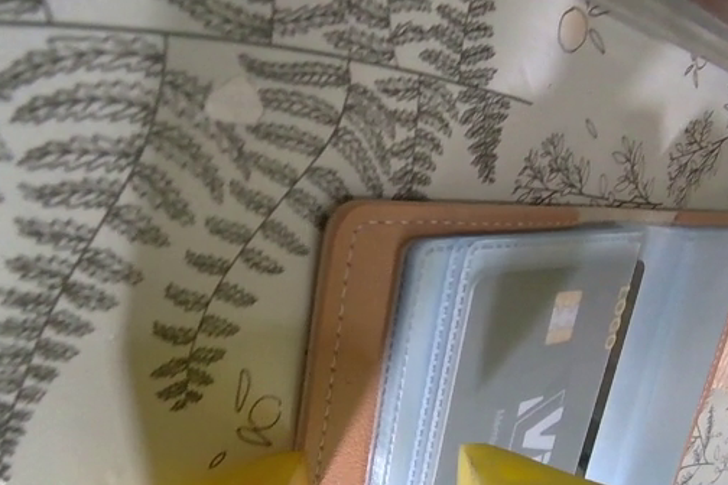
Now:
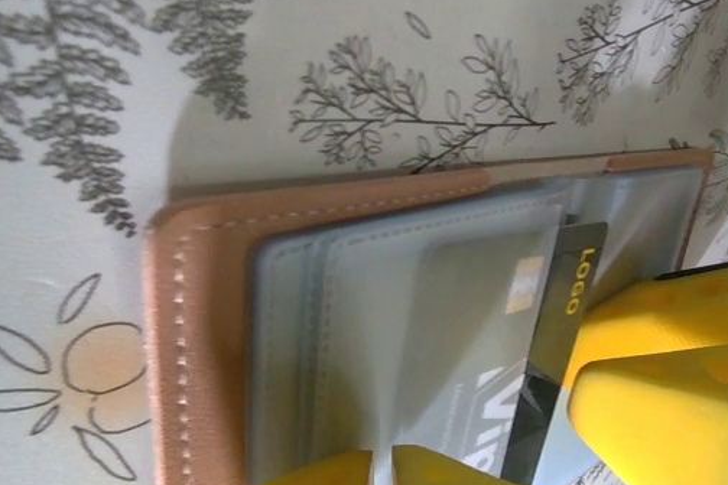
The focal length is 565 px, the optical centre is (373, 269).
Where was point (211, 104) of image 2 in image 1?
[477, 171]
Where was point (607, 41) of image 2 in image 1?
[701, 146]
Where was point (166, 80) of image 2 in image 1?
[459, 154]
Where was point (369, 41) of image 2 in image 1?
[563, 137]
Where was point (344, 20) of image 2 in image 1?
[553, 123]
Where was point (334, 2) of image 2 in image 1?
[550, 111]
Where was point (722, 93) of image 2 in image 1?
out of view
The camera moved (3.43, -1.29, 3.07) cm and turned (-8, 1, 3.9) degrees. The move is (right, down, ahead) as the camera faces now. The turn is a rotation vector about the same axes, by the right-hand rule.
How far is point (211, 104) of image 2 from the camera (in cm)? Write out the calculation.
In image 1: (477, 171)
Lens distortion: small
Without the rotation = (477, 171) rotated by (8, -1, -3.9) degrees = (460, 81)
Parallax in x = 460 - 211 = 249 px
Pixels from centre = 460 - 373 = 87 px
Depth = (focal length · move right - pixels from centre · move ahead) / parallax = (565 · 3.43 - 87 · 3.07) / 249 = (1937.95 - 267.09) / 249 = 1670.86 / 249 = 6.7 cm
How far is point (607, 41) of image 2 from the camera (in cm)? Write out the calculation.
In image 1: (701, 146)
Lens distortion: small
Without the rotation = (701, 146) rotated by (8, -1, -3.9) degrees = (690, 39)
Parallax in x = 690 - 607 = 83 px
Pixels from centre = 690 - 373 = 317 px
Depth = (focal length · move right - pixels from centre · move ahead) / parallax = (565 · 3.43 - 317 · 3.07) / 83 = (1937.95 - 973.19) / 83 = 964.76 / 83 = 11.6 cm
